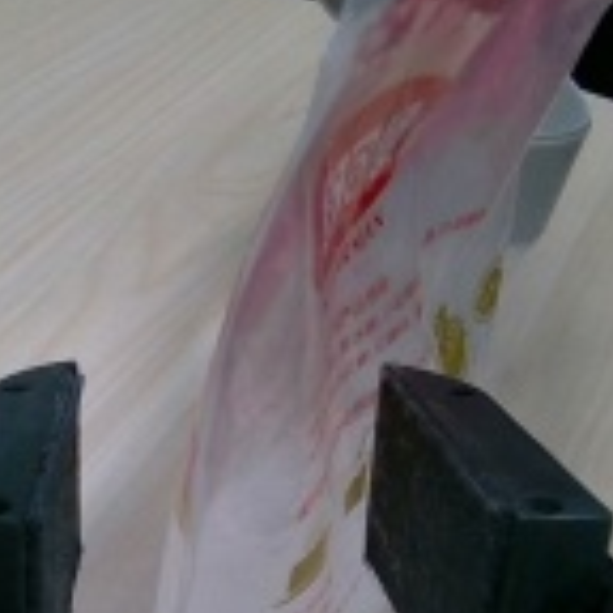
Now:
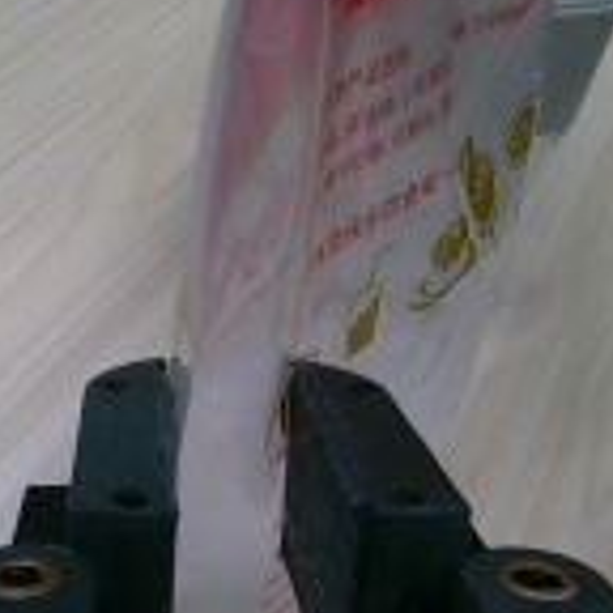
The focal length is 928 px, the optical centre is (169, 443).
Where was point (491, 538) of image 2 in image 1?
out of view
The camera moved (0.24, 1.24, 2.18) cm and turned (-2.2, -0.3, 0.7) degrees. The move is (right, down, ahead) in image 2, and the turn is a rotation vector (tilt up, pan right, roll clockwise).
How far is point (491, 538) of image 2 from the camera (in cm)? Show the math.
Match in image 1: out of view, so can't triangulate
Estimated depth ≈ 24.9 cm
